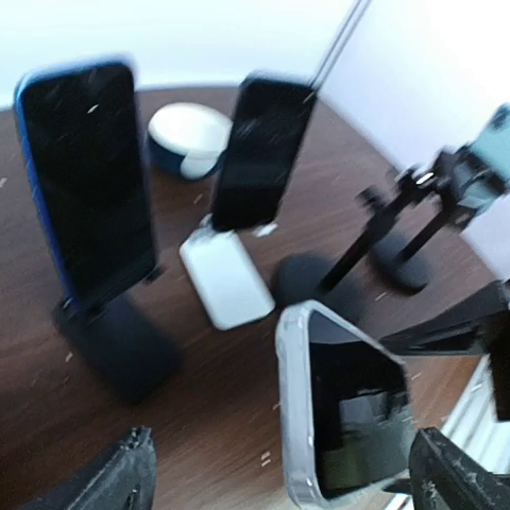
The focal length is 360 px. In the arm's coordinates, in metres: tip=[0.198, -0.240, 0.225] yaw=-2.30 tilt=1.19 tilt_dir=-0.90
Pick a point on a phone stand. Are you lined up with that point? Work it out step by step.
Phone stand: pixel (235, 296)
Spot straight below the gripper: (175, 494)
Offset right in the picture ≈ 0.031 m
Offset up in the picture ≈ 0.202 m
Picture right, in the arm's axes = (cos(yaw), sin(yaw)) = (cos(-2.30), sin(-2.30)) = (-0.666, -0.746)
Picture up, in the arm's axes = (-sin(yaw), cos(yaw)) = (0.746, -0.666)
Move = offset right · picture right + offset up · picture up = 0.031 · (-0.666, -0.746) + 0.202 · (0.746, -0.666) = (0.130, -0.158) m
Target = tip + move = (0.198, -0.240) + (0.130, -0.158) = (0.328, -0.398) m
Distance to move = √(0.130² + (-0.158)²) = 0.205 m
Lined up (within 0.02 m)? 0.205 ≥ 0.02, so no
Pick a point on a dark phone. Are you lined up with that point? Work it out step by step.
Dark phone: pixel (273, 111)
Spot straight below the gripper: (175, 494)
Offset right in the picture ≈ -0.005 m (as if seen from straight overhead; perspective puts the point's pixel right of the landing spot)
Offset up in the picture ≈ 0.235 m
Picture right, in the arm's axes = (cos(yaw), sin(yaw)) = (cos(-2.30), sin(-2.30)) = (-0.666, -0.746)
Picture up, in the arm's axes = (-sin(yaw), cos(yaw)) = (0.746, -0.666)
Move = offset right · picture right + offset up · picture up = -0.005 · (-0.666, -0.746) + 0.235 · (0.746, -0.666) = (0.179, -0.153) m
Target = tip + move = (0.198, -0.240) + (0.179, -0.153) = (0.377, -0.393) m
Distance to move = √(0.179² + (-0.153)²) = 0.235 m
Lined up (within 0.02 m)? 0.235 ≥ 0.02, so no
